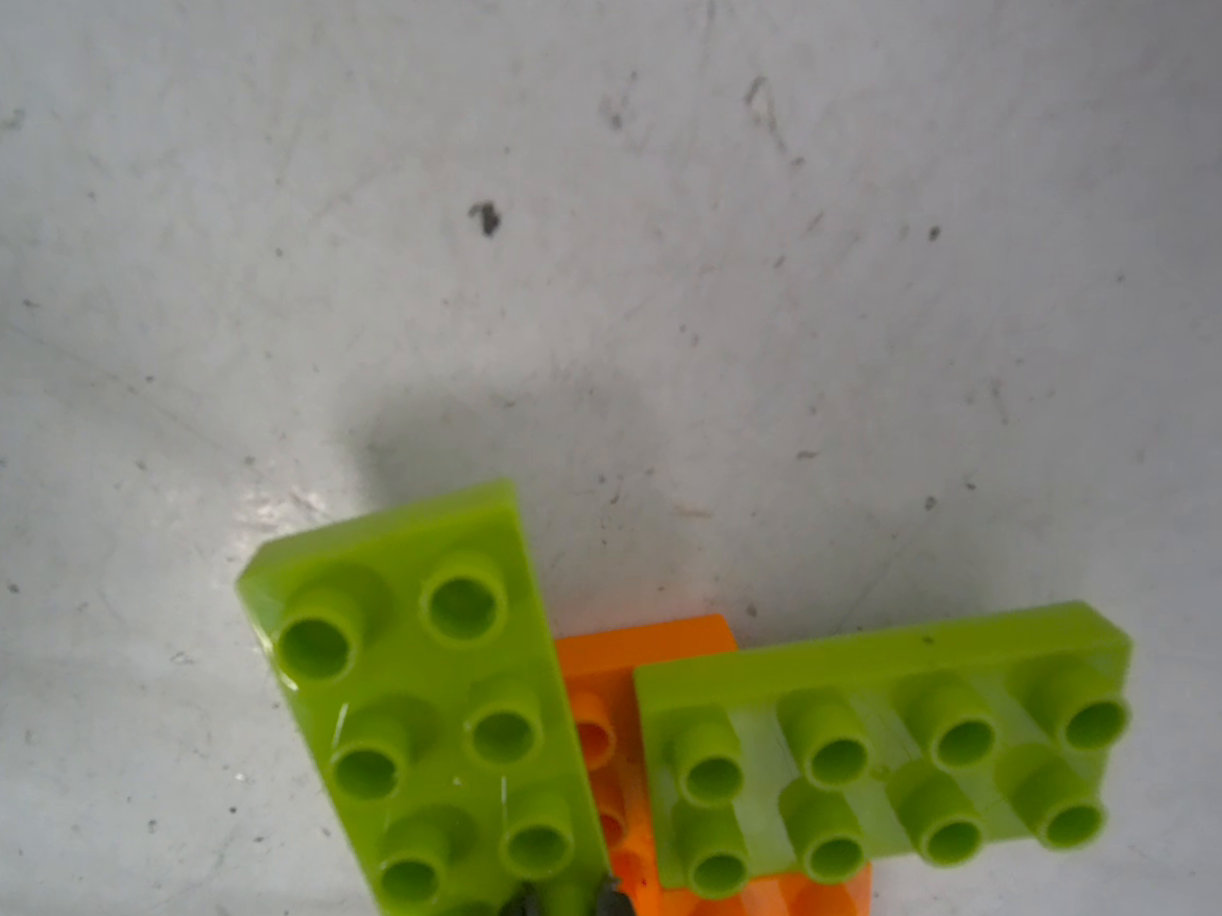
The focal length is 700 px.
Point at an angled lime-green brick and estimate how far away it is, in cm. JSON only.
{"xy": [392, 606], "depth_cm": 7.9}
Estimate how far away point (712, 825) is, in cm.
9.8
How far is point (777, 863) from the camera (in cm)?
10.5
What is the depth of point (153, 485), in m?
0.098
